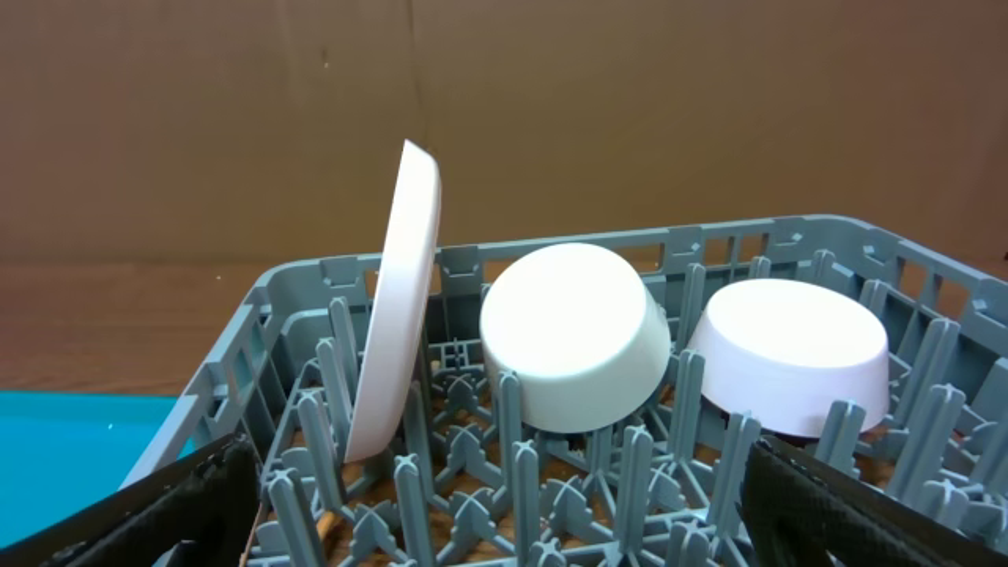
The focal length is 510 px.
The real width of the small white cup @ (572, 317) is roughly 0.085 metres.
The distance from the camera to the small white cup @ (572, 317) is 0.283 metres.
